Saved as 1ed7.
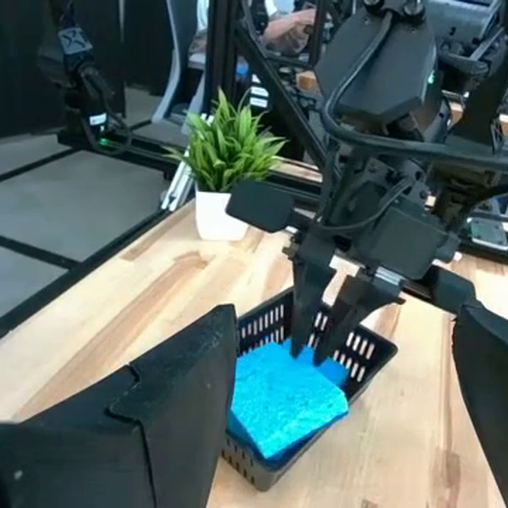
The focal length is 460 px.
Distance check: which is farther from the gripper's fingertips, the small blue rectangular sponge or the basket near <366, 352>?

basket

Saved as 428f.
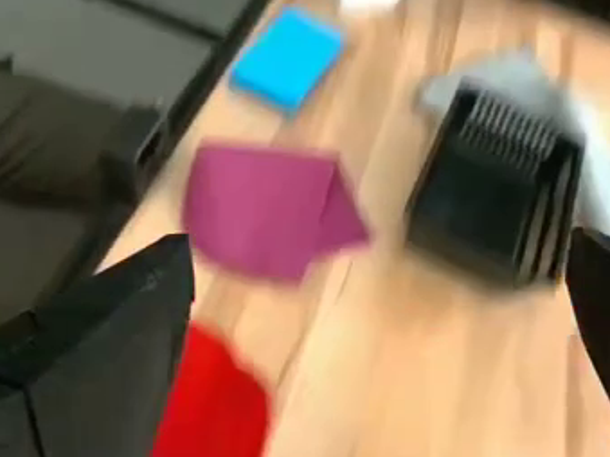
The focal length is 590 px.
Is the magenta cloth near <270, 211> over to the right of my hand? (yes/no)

no

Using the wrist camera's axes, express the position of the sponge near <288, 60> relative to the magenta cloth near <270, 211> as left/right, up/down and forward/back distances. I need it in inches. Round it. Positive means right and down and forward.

0, -5, 4

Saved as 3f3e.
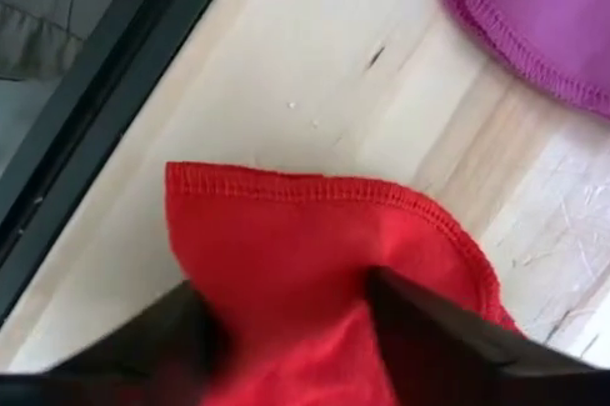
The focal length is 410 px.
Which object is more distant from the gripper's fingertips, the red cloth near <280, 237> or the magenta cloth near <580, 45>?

magenta cloth

